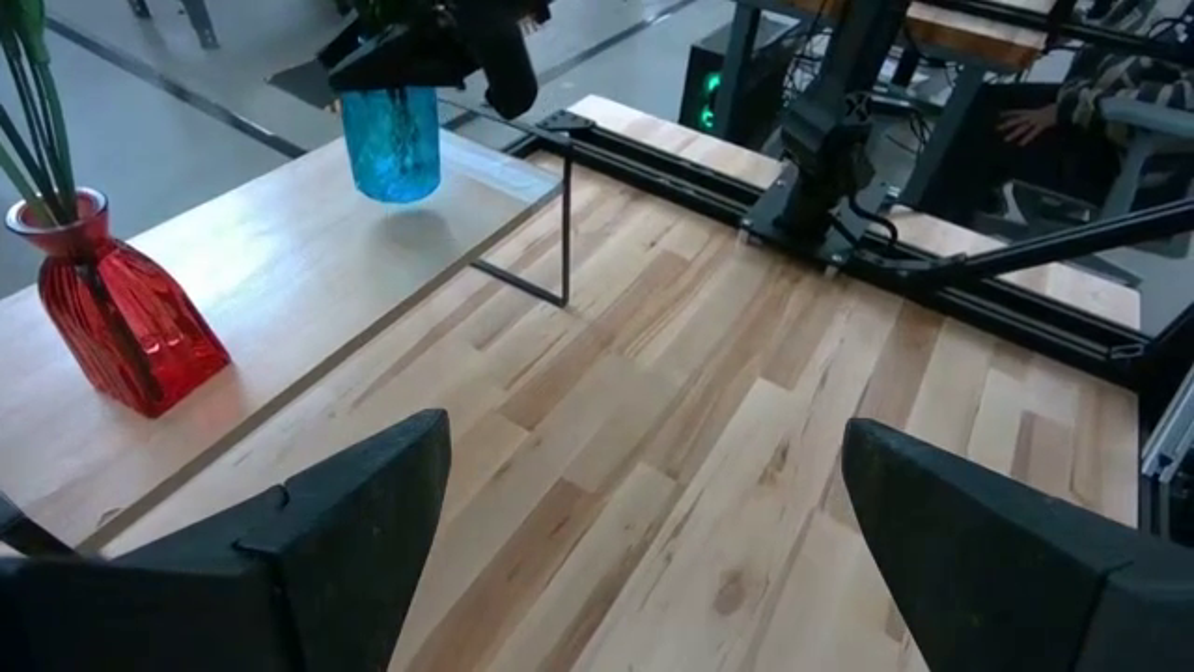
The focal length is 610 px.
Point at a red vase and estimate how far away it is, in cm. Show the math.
Position in the image: (138, 336)
Edges: (56, 227), (182, 398)
Size in pixels = √((182 - 56)² + (398 - 227)²) = 212 px
Real size ≈ 10.2 cm
Depth = focal length × real size / size in pixels = 610 × 10.2 / 212 = 29.3 cm
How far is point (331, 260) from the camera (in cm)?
41.6
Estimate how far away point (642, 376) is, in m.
0.560
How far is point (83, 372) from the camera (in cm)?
32.1
